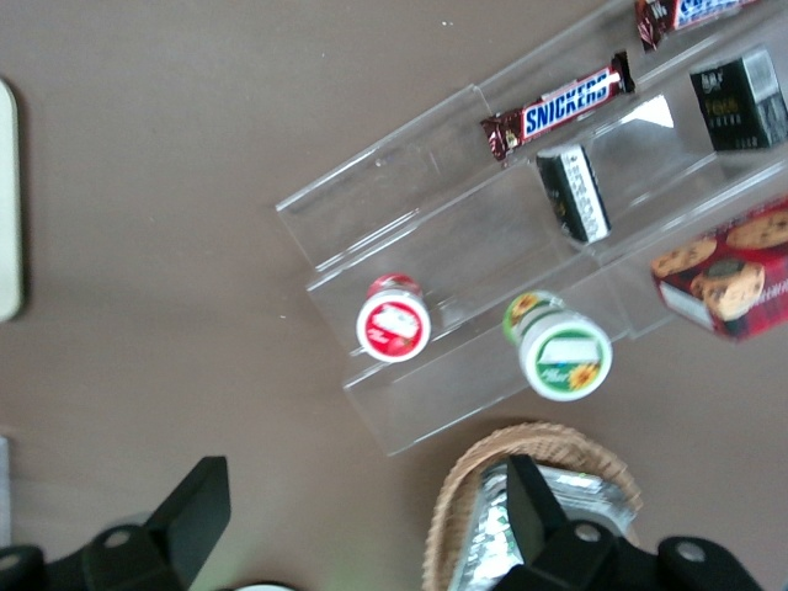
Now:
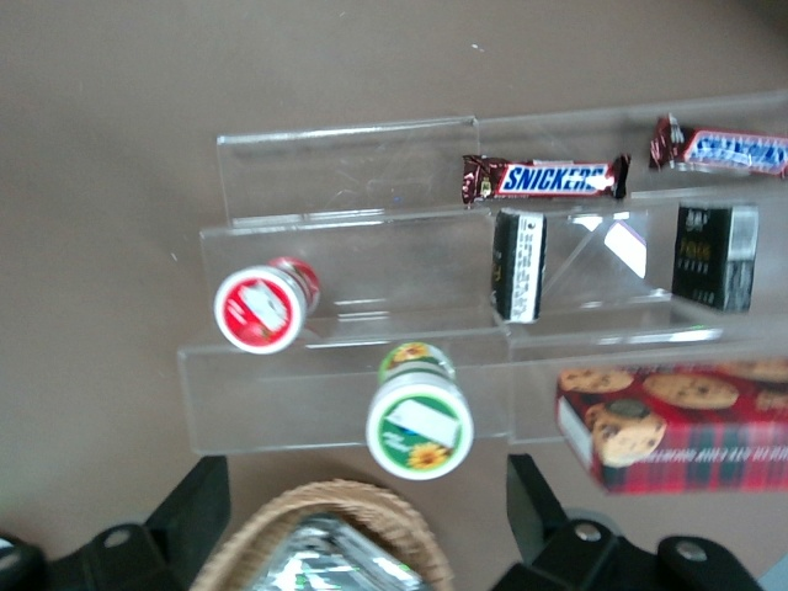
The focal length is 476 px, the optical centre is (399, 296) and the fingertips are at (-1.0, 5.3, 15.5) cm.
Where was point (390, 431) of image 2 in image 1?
[547, 370]
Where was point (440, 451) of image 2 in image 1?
[590, 367]
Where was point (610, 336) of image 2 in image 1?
[678, 215]
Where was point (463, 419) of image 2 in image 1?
[598, 335]
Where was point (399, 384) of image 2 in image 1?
[535, 334]
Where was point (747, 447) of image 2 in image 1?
out of view
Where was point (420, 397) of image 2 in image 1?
[557, 335]
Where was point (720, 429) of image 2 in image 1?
out of view
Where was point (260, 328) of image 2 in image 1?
[400, 340]
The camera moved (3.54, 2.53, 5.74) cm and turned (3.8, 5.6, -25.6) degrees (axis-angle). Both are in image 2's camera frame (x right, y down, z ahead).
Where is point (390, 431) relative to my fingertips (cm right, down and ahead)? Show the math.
Match in image 1: (547, 370)
Lens distortion: small
Corrected for the turn = (547, 370) rotated by (-3.8, -5.6, 25.6) degrees = (448, 446)
Parallax in x = 448 - 390 = 58 px
Pixels from centre = 448 - 399 = 49 px
Depth = (focal length * move right - pixels from centre * move ahead) / parallax = (476 * 3.54 - 49 * 5.74) / 58 = (1685.04 - 281.26) / 58 = 1403.78 / 58 = 24.2 cm
Right of the camera = (x - centre x) * depth / focal length = (390 - 399) * 24.2 / 476 = -0.5 cm
Down from the camera = (y - centre y) * depth / focal length = (431 - 296) * 24.2 / 476 = 6.9 cm
From the fingertips = (right, down, depth) - fingertips = (-0.5, 6.9, 24.2) - (-1.0, 5.3, 15.5) = (0.5, 1.6, 8.7) cm
Between the fingers? no
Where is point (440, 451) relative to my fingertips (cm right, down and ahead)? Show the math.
Match in image 1: (590, 367)
Lens distortion: small
Corrected for the turn = (590, 367) rotated by (-3.8, -5.6, 25.6) degrees = (487, 461)
Parallax in x = 487 - 440 = 47 px
Pixels from centre = 487 - 399 = 88 px
Depth = (focal length * move right - pixels from centre * move ahead) / parallax = (476 * 3.54 - 88 * 5.74) / 47 = (1685.04 - 505.12) / 47 = 1179.92 / 47 = 25.1 cm
Right of the camera = (x - centre x) * depth / focal length = (440 - 399) * 25.1 / 476 = 2.2 cm
Down from the camera = (y - centre y) * depth / focal length = (451 - 296) * 25.1 / 476 = 8.2 cm
From the fingertips = (right, down, depth) - fingertips = (2.2, 8.2, 25.1) - (-1.0, 5.3, 15.5) = (3.2, 2.9, 9.6) cm
Between the fingers? no
